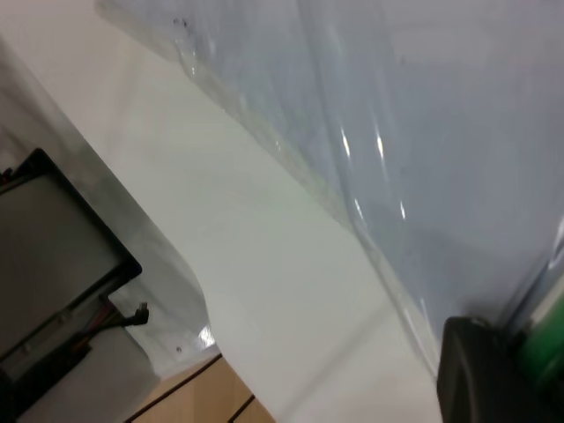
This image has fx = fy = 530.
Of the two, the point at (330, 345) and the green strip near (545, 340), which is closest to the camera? The green strip near (545, 340).
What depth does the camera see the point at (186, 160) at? 26.1 centimeters.
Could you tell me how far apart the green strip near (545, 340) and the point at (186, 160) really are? 18.6 centimeters.
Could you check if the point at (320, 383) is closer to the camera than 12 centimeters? No.
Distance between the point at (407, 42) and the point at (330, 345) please 15.6 centimeters.
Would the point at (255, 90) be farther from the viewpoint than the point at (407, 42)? Yes.
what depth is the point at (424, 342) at 25.5 centimeters.
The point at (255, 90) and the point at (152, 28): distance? 5.4 centimeters.
